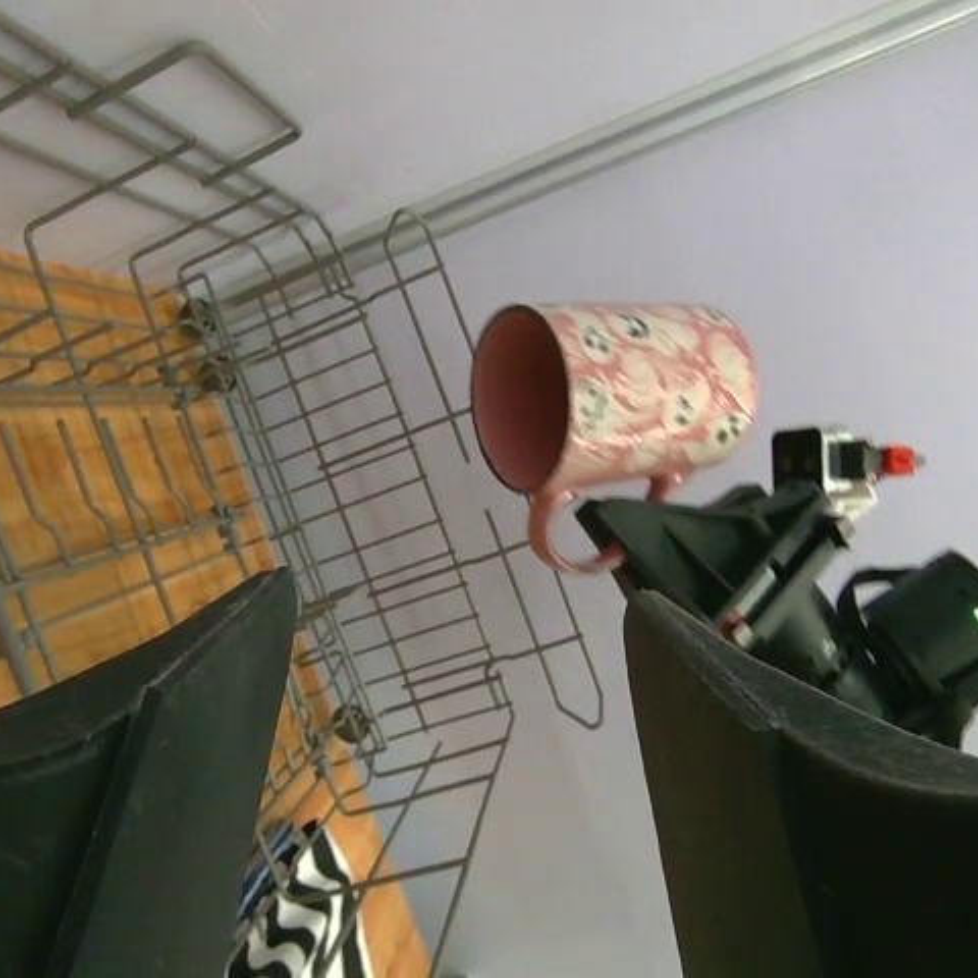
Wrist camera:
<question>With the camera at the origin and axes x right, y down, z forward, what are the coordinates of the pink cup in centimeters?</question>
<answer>5.4, -4.3, 33.2</answer>
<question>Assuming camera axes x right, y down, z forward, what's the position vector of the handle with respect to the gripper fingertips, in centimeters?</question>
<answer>4.2, -1.7, 21.2</answer>
